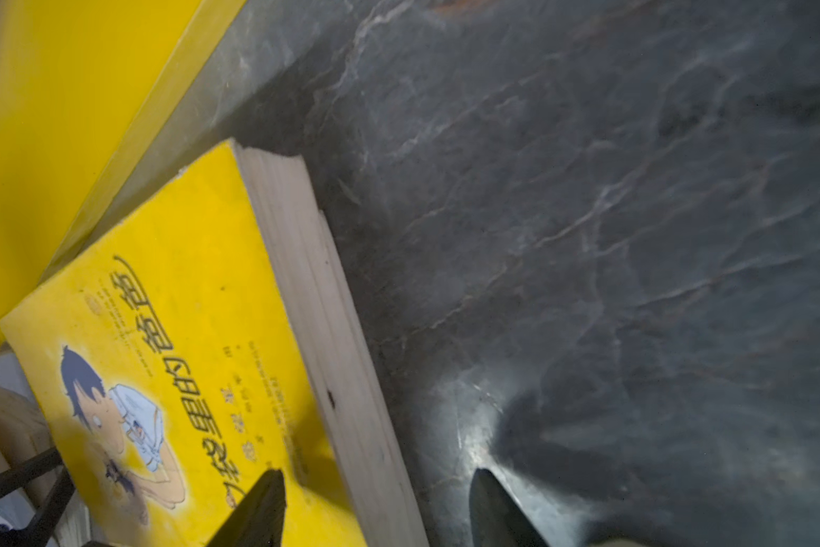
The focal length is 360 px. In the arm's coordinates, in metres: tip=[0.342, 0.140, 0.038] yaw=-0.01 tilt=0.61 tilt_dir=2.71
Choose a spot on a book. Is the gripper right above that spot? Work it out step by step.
Book: pixel (189, 345)
Going straight down, the gripper lands at: (370, 491)
Error right in the picture ≈ -0.060 m
Error up in the picture ≈ 0.029 m
Picture right, in the arm's axes = (cos(yaw), sin(yaw)) = (cos(-0.01), sin(-0.01)) = (1.000, -0.010)
Picture up, in the arm's axes = (-sin(yaw), cos(yaw)) = (0.010, 1.000)
Move = error right × picture right + error up × picture up = -0.060 × (1.000, -0.010) + 0.029 × (0.010, 1.000) = (-0.060, 0.030) m
Target = tip + move = (0.342, 0.140) + (-0.060, 0.030) = (0.282, 0.170) m
Distance to move = √((-0.060)² + 0.030²) = 0.067 m
Lined up (within 0.02 m)? 0.067 ≥ 0.02, so no
